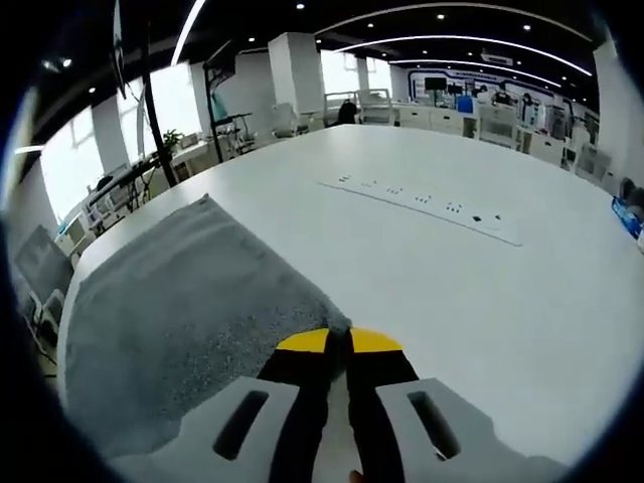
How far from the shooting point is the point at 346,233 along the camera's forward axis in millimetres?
208

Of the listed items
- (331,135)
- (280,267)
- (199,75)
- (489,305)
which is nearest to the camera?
(489,305)

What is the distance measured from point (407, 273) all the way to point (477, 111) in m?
2.77

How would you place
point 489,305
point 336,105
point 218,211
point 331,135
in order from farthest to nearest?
point 336,105 → point 331,135 → point 218,211 → point 489,305

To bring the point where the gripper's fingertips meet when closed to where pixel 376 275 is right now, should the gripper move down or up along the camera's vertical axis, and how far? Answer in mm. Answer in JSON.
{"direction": "up", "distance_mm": 24}

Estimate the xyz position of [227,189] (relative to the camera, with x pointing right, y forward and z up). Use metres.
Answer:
(-0.201, 0.366, 0.085)

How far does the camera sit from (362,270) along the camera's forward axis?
0.17 m

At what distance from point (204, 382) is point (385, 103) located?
2.88m

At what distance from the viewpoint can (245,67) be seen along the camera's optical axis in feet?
11.14

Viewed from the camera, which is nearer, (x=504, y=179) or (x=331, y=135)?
(x=504, y=179)

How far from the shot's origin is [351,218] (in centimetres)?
22.9

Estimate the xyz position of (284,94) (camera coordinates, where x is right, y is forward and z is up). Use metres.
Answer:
(-0.985, 3.537, 2.824)

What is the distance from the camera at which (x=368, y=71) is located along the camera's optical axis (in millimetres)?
4923

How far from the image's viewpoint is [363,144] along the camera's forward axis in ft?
1.70

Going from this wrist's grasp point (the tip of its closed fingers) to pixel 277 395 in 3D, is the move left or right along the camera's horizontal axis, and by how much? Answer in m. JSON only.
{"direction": "left", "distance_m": 0.029}

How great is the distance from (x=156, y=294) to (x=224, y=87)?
5.01 meters

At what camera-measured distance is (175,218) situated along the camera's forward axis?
0.915 ft

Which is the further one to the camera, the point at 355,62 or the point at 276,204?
the point at 355,62

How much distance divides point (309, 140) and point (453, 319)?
0.67 metres

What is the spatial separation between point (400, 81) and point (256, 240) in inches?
299.78

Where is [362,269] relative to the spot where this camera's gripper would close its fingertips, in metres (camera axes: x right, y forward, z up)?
(0.012, 0.039, 0.028)

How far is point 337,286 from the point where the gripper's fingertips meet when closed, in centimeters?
3.4

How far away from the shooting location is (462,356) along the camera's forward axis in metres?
0.09

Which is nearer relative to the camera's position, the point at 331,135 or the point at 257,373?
the point at 257,373

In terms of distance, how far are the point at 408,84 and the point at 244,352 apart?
26.268 ft

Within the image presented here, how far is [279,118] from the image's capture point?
2.94 metres

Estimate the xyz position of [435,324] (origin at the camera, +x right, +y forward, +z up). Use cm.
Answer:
(6.6, 11.7, -5.8)
